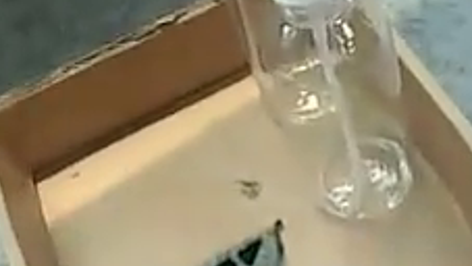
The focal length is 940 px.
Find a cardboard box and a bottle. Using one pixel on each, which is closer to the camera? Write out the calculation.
Cardboard box: pixel (134, 165), depth ~ 37.1 cm
Bottle: pixel (333, 63), depth ~ 29.1 cm
Compare the depths: 29.1 < 37.1
Closer to the camera: bottle
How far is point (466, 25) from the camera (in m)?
0.39
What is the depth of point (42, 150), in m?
0.37
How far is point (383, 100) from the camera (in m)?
0.32
